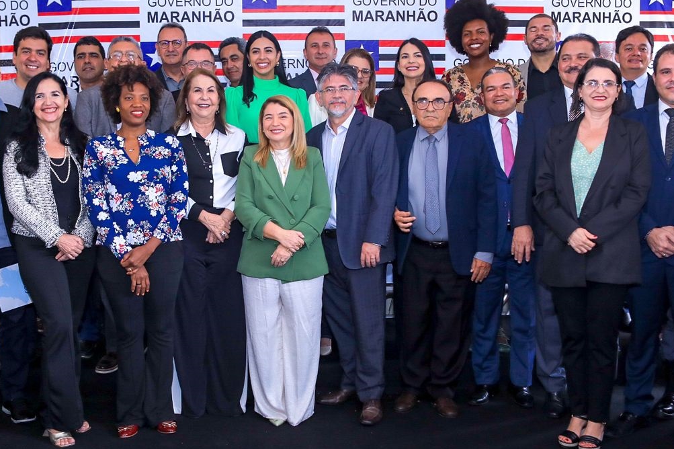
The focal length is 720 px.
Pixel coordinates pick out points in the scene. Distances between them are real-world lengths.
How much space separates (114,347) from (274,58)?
178 centimetres

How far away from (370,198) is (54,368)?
5.24ft

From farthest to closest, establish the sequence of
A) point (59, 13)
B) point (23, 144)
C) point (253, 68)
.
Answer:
point (59, 13) → point (253, 68) → point (23, 144)

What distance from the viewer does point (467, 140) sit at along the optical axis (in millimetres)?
3408

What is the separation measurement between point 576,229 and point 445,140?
789 mm

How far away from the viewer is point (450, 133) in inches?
135

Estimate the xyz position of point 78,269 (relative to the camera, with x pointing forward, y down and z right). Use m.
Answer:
(3.12, 0.20, -1.13)

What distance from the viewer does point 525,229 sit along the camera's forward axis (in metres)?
3.35

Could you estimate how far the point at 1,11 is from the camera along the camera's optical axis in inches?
208

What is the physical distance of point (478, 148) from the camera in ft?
11.2

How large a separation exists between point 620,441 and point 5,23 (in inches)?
194

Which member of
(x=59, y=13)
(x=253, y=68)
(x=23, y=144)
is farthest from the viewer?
(x=59, y=13)

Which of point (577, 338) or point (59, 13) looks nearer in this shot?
point (577, 338)

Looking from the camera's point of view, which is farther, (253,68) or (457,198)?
(253,68)

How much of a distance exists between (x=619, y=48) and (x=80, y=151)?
297cm

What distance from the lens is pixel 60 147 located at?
308cm

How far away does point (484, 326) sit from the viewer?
361 cm

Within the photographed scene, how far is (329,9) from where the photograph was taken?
18.2ft

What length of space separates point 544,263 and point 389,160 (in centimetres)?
84

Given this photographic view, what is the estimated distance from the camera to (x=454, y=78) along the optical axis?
422 cm

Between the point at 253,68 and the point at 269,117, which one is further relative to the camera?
the point at 253,68

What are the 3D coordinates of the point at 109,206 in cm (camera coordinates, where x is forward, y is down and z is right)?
(303, -8, -97)

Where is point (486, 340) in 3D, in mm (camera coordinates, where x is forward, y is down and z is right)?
(3596, 579, 747)
